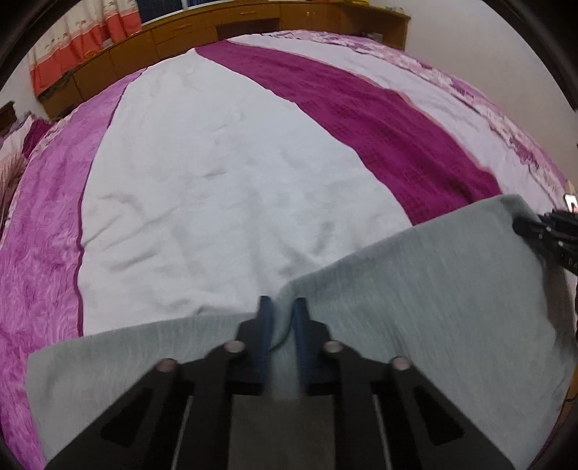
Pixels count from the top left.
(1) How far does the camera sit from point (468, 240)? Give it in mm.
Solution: 122 mm
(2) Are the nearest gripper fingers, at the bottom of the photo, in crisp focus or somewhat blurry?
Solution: Somewhat blurry
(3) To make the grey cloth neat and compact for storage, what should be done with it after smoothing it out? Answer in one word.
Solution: Fold
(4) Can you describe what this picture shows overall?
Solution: Dark gripper fingers reach in from the bottom edge over a grey piece of fabric lying on striped bedding in white and purple-magenta. Another dark gripper at the right edge is at the far end of the grey fabric. Wooden furniture and a bit of reddish-orange curtain appear in the background.
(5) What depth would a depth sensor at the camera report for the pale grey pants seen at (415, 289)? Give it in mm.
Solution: 114 mm
